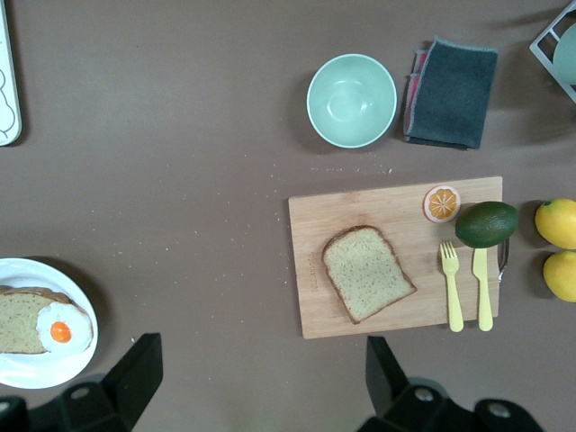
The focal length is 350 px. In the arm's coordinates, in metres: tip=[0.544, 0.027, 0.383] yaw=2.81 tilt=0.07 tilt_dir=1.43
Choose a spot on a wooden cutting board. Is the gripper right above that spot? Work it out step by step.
Wooden cutting board: at (392, 209)
Spot straight below the gripper: (277, 209)
Offset right in the picture ≈ 0.178 m
Offset up in the picture ≈ 0.000 m
Picture right, in the arm's axes = (cos(yaw), sin(yaw)) = (cos(2.81), sin(2.81)) = (-0.946, 0.326)
Picture up, in the arm's axes = (-sin(yaw), cos(yaw)) = (-0.326, -0.946)
Move = offset right × picture right + offset up × picture up = 0.178 × (-0.946, 0.326) + 0.000 × (-0.326, -0.946) = (-0.168, 0.058) m
Target = tip + move = (0.544, 0.027) + (-0.168, 0.058) = (0.376, 0.085) m
Distance to move = √((-0.168)² + 0.058²) = 0.178 m
Lined up (within 0.02 m)? 0.178 ≥ 0.02, so no
